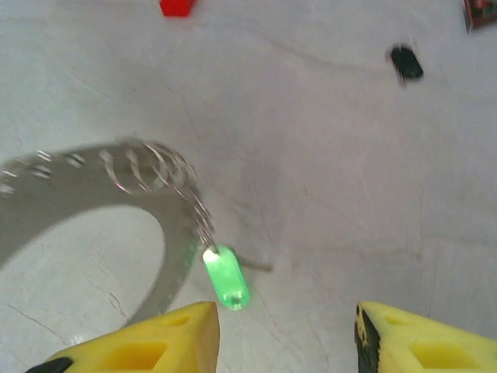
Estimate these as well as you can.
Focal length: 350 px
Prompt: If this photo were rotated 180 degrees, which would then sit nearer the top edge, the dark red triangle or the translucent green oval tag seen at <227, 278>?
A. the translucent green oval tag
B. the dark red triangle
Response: A

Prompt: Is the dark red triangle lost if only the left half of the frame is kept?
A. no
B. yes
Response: B

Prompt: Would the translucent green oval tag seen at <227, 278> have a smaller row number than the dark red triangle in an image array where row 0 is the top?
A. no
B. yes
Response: A

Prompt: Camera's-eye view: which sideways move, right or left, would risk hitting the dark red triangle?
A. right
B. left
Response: A

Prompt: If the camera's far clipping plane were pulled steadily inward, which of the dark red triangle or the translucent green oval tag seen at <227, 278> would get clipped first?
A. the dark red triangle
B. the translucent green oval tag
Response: A

